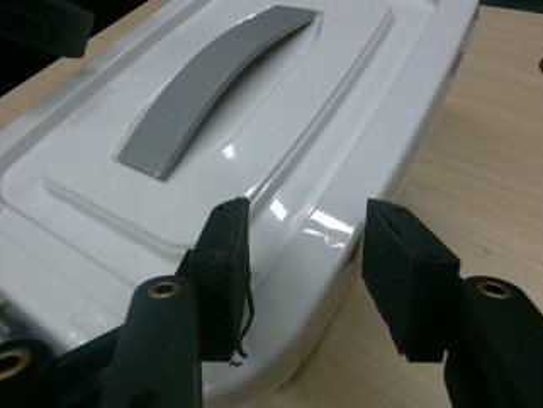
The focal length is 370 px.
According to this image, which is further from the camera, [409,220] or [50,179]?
[50,179]

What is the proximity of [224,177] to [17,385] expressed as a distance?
0.09 meters

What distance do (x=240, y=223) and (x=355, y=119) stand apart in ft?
0.27

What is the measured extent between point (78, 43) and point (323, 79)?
12.0cm

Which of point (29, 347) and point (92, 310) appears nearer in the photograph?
point (29, 347)

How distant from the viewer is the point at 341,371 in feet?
0.69

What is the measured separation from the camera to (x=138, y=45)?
0.21 m

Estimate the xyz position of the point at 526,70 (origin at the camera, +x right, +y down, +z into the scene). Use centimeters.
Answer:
(23.4, -12.2, 33.2)

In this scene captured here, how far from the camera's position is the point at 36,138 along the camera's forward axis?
18.1 cm

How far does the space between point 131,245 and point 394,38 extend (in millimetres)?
151

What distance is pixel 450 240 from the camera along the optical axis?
245 millimetres

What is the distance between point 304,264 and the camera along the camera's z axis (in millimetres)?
98

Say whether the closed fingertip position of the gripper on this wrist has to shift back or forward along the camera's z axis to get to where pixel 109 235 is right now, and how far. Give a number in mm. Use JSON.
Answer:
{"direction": "forward", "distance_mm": 22}

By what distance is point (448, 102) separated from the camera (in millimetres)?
324

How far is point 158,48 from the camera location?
211mm

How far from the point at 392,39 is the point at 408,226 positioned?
0.13m

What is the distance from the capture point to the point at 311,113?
145mm

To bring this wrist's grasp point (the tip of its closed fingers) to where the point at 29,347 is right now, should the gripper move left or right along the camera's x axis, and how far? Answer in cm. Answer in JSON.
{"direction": "left", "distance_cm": 4.7}

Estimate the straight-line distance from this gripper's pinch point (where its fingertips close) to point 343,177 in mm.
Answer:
20

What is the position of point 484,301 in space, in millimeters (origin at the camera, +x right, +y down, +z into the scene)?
(36, 17, 62)

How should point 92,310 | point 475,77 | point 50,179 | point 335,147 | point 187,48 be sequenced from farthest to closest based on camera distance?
point 475,77 → point 187,48 → point 50,179 → point 335,147 → point 92,310

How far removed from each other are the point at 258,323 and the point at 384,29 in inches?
6.05

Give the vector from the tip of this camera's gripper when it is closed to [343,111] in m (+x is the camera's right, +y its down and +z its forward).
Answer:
(0.019, -0.044, 0.038)

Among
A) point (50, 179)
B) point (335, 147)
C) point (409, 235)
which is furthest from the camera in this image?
point (50, 179)

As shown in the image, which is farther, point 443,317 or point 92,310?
point 92,310

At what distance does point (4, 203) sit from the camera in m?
0.16

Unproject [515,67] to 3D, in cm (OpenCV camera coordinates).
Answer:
(22.7, -12.7, 33.8)
